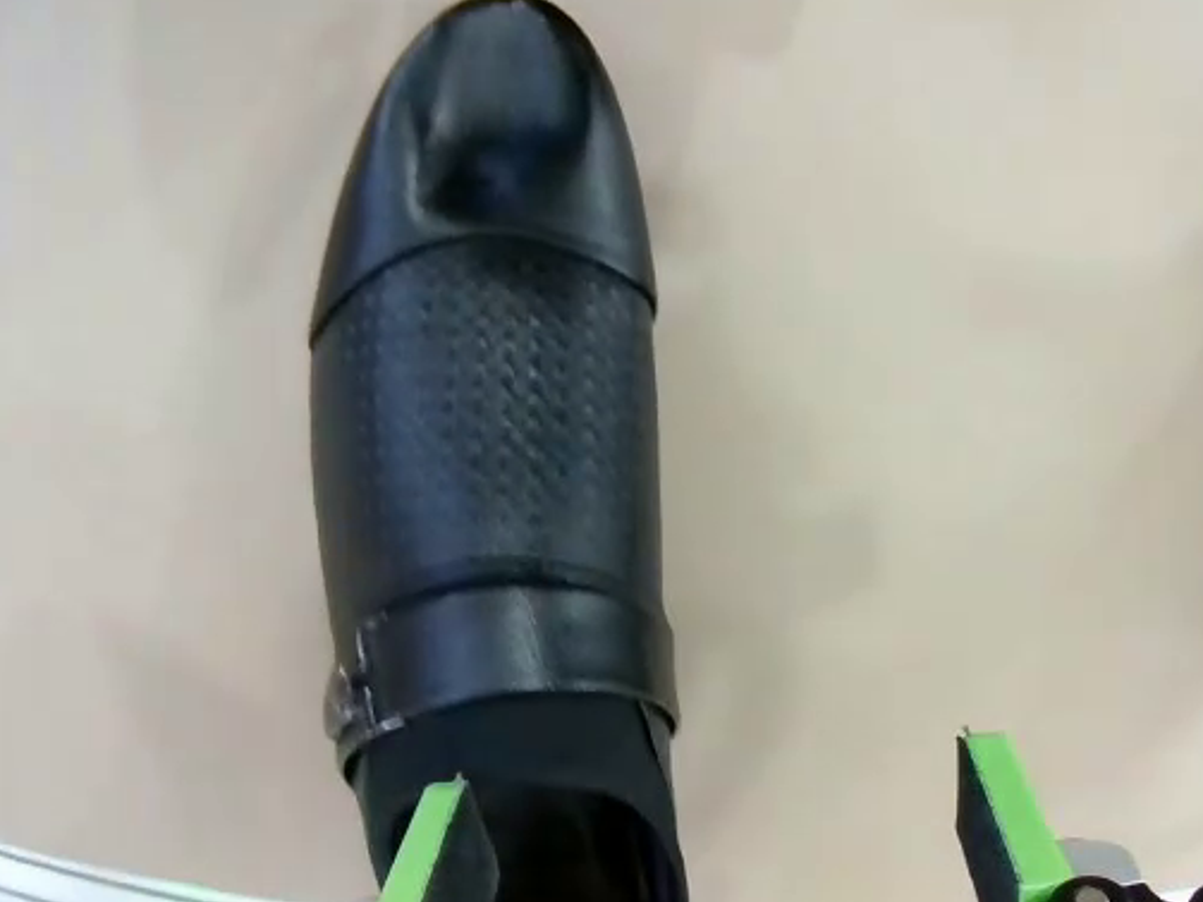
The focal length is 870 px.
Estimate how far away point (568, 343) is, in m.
0.18
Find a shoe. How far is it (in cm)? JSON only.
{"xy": [486, 412], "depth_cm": 17.2}
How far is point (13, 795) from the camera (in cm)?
22.4
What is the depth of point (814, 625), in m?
0.27
